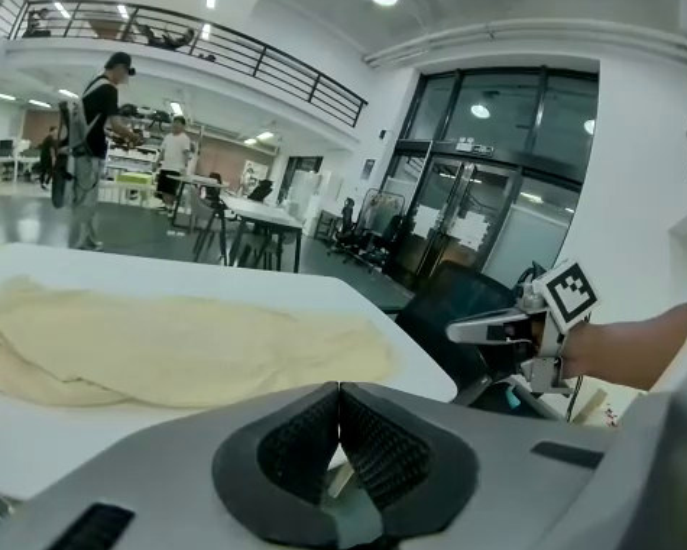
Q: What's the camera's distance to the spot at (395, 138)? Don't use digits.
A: four hundred twenty-five centimetres
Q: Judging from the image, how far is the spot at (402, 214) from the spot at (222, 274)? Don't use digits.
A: three hundred eighty-one centimetres
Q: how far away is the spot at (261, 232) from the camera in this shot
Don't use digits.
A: two hundred twenty-two centimetres
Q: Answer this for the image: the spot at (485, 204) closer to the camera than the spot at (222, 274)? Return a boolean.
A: false
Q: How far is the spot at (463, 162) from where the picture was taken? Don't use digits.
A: three hundred twenty-three centimetres
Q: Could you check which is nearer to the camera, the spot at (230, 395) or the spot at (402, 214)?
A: the spot at (230, 395)
